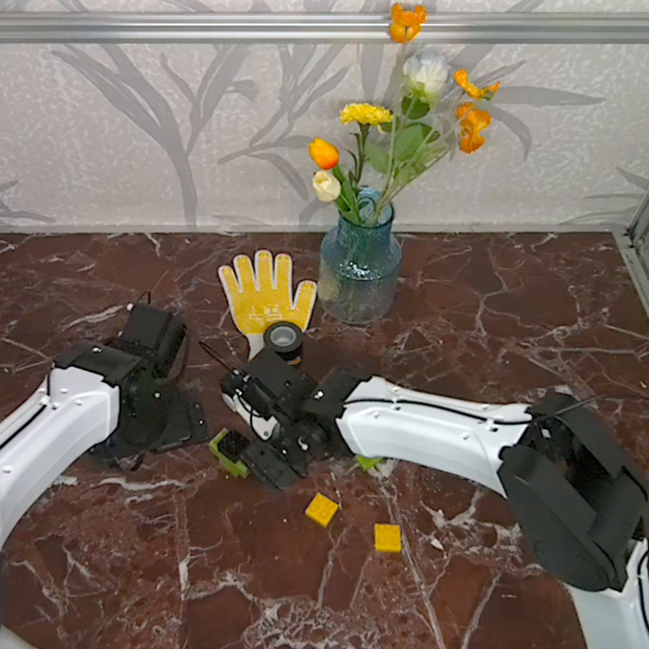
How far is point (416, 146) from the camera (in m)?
0.954
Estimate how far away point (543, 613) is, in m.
0.835
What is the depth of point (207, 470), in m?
0.951
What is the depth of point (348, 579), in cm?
85.8
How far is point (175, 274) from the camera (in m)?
1.179
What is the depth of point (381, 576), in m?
0.858
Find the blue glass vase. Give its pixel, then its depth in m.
(358, 261), 1.040 m
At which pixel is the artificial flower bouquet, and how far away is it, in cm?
(390, 153), 96.8 cm
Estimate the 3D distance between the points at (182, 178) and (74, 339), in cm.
32.6
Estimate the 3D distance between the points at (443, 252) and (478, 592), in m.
0.566
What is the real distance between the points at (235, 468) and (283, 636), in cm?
21.2
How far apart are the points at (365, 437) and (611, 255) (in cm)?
77.7
